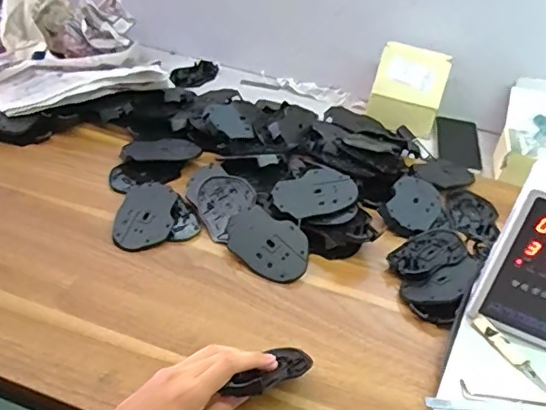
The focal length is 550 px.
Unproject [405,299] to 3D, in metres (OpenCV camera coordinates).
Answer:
(0.159, 0.115, 0.652)

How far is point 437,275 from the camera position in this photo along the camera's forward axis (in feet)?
2.189

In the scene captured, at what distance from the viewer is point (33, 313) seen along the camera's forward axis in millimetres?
575

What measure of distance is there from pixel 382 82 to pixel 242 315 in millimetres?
571

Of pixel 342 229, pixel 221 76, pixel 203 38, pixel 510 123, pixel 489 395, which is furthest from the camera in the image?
pixel 203 38

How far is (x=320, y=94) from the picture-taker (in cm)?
110.8

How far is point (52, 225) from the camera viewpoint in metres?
0.682

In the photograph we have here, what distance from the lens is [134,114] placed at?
873mm

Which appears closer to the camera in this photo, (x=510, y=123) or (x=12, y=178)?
(x=12, y=178)

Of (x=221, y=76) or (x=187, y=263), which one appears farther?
(x=221, y=76)

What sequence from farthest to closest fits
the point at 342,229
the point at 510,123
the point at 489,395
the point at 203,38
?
the point at 203,38
the point at 510,123
the point at 342,229
the point at 489,395

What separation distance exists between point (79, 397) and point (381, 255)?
0.405m

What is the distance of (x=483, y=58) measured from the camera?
1.049 m

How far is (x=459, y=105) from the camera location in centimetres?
109.4

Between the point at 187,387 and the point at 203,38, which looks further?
the point at 203,38

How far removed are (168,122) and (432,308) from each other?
49.1 centimetres

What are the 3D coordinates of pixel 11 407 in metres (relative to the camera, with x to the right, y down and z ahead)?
(-0.258, 0.200, 0.522)

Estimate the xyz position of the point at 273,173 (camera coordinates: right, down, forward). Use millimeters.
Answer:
(1, -42, 766)

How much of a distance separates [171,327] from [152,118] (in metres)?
0.405

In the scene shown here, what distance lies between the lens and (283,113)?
2.966 feet

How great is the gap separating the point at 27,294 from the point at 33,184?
0.214 metres

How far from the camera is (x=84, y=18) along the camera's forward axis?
96.8cm

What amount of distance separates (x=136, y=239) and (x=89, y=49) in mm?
433
